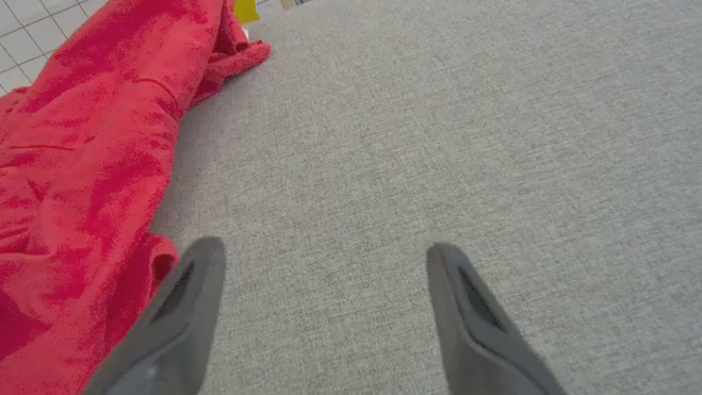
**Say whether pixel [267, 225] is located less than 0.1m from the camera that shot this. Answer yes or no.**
No.

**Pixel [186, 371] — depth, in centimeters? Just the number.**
8.0

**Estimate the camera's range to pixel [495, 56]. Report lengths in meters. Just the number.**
0.250

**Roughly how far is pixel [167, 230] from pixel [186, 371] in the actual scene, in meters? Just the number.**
0.149

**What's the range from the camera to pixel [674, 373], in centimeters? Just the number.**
13.7

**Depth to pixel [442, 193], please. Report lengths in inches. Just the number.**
7.8

